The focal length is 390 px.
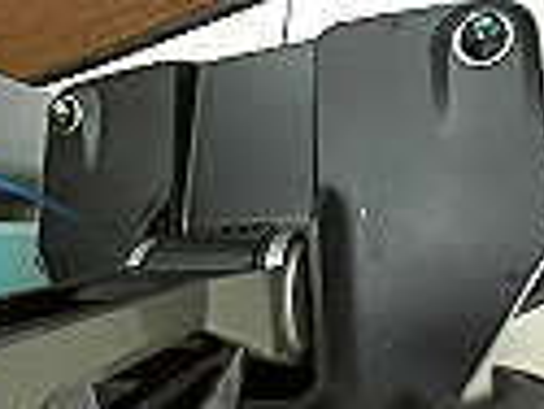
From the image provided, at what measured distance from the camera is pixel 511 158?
35.7cm

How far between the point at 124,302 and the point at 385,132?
12.09 inches

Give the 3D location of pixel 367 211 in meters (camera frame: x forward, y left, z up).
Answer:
(0.398, -0.099, -0.007)

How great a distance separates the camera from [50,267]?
0.57 m

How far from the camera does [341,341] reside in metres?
0.38

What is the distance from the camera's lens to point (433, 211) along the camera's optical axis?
37.7 cm

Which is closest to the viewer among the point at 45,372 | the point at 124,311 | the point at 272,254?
the point at 45,372

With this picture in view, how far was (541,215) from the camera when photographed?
0.34 m

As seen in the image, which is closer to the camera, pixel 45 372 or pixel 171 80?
pixel 45 372

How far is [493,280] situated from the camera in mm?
347

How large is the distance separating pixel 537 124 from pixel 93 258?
54.3 centimetres

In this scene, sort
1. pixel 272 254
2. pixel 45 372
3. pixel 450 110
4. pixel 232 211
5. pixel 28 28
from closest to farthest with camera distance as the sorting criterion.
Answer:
pixel 45 372
pixel 272 254
pixel 450 110
pixel 232 211
pixel 28 28

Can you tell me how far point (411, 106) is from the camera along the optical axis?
400 mm

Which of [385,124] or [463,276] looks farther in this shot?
[385,124]

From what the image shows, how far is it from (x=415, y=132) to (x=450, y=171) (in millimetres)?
54

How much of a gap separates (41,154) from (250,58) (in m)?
0.48

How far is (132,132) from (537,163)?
477 millimetres

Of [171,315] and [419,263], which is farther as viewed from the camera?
[419,263]

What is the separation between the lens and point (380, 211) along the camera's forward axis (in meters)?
0.39

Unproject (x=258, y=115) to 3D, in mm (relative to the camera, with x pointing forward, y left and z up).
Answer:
(508, 16, 115)

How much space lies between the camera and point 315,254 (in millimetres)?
366

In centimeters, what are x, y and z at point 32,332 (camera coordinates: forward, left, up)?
(16.2, 9.3, -5.0)

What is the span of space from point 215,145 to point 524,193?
1.188 ft
